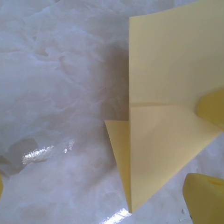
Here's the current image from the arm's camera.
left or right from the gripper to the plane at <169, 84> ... Right
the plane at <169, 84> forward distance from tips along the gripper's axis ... 7 centimeters
